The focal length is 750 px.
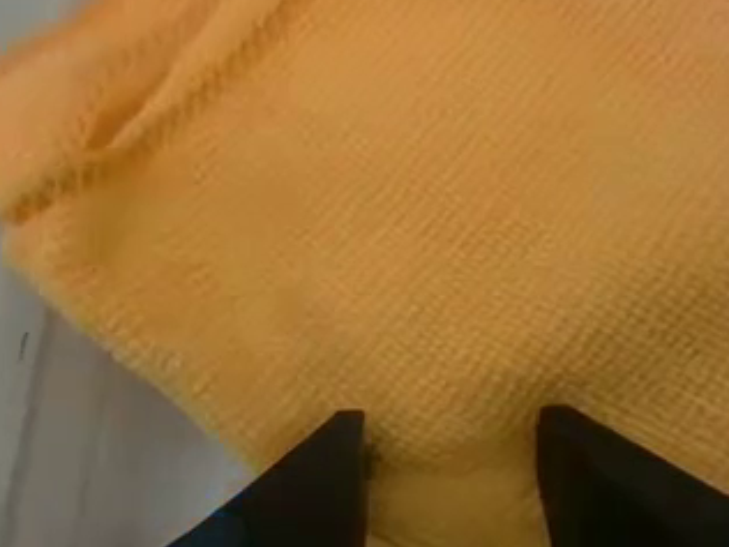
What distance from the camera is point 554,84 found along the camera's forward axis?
12.3 centimetres

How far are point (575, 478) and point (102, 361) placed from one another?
0.079 meters

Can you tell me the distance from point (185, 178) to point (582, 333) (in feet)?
0.223

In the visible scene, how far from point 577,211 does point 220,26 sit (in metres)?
0.069

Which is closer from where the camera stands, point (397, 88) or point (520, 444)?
point (520, 444)

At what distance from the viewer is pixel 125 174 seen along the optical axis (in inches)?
4.95

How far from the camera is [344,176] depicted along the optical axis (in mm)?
122

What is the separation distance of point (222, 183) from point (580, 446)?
0.232ft

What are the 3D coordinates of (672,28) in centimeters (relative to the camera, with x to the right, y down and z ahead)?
(5.1, -4.0, 12.4)

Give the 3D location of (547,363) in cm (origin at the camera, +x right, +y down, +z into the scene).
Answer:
(2.7, 1.3, 10.7)

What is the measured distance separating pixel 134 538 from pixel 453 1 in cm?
10.4

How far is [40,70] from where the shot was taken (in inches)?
5.20

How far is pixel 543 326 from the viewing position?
10.8cm

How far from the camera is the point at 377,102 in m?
0.126

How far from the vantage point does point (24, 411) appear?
0.124 metres

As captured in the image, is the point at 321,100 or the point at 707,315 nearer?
the point at 707,315

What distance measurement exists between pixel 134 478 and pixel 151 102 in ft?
0.205

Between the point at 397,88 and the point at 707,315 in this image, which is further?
the point at 397,88

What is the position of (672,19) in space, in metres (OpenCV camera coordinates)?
(0.051, -0.042, 0.124)

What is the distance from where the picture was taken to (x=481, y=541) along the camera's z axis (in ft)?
0.338

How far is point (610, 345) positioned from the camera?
0.107m
